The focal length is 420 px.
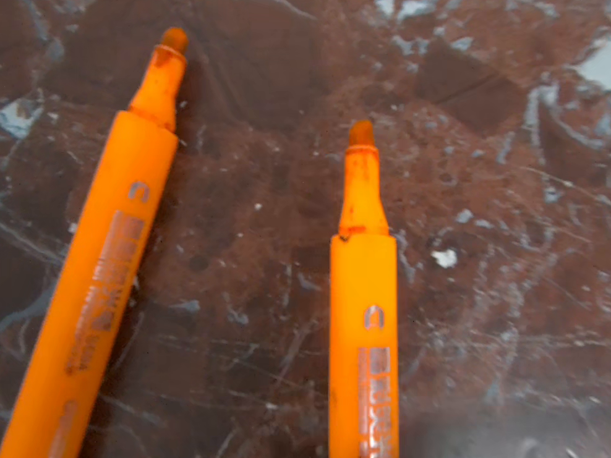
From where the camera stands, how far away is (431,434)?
4.23 inches

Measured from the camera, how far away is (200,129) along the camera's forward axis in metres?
0.124

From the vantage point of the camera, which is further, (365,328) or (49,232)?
(49,232)

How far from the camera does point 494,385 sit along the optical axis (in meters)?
0.108

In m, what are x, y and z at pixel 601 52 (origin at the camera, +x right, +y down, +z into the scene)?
(0.092, -0.051, 0.120)

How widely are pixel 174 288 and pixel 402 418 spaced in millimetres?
70

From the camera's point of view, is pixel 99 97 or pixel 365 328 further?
pixel 99 97

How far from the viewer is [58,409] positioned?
0.340 feet

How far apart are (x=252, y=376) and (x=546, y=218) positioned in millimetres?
93

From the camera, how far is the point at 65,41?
0.428 feet

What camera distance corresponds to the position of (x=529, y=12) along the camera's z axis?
123 mm

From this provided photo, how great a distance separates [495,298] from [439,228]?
2.4 cm

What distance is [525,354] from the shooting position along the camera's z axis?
10.9cm

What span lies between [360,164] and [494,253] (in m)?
0.050

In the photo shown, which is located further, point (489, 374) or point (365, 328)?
point (489, 374)

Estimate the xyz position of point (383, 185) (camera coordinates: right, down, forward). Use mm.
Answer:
(23, -11, 118)

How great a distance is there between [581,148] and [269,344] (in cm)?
10.6

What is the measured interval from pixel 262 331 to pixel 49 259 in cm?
5.9

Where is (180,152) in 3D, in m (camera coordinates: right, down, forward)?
(-0.034, -0.019, 0.124)

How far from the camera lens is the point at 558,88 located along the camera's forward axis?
0.390 ft

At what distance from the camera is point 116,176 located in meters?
0.110

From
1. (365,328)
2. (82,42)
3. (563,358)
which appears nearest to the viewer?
(365,328)

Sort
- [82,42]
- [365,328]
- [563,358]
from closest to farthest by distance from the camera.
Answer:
[365,328], [563,358], [82,42]
